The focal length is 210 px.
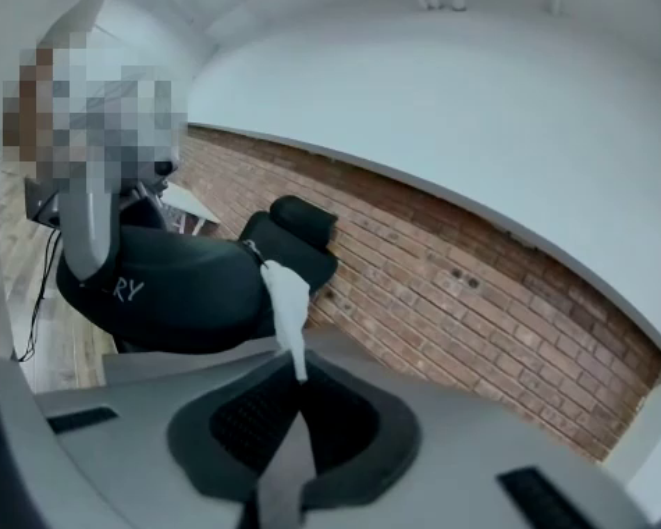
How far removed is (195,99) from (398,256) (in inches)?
120.96

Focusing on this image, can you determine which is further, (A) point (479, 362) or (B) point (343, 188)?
(B) point (343, 188)

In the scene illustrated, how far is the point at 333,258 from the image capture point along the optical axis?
0.871 meters

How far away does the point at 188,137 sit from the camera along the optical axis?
6.709 feet

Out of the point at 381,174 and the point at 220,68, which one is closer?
the point at 381,174

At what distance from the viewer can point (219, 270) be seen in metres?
0.095

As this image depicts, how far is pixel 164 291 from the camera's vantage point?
80 mm

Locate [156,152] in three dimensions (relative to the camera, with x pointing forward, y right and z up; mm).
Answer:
(125, -145, 93)

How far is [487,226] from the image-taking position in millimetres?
711

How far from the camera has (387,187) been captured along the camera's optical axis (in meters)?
0.900

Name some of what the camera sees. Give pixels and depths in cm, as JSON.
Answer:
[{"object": "case", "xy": [170, 294], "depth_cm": 8.1}]

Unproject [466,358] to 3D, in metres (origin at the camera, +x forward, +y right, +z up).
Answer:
(0.681, 0.500, -0.346)

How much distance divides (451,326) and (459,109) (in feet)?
2.806

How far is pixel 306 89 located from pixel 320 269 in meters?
1.124

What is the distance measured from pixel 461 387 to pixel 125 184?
99.7cm

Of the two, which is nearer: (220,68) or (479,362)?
(479,362)

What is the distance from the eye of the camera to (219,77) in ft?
5.716

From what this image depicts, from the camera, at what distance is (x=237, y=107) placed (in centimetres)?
136.0
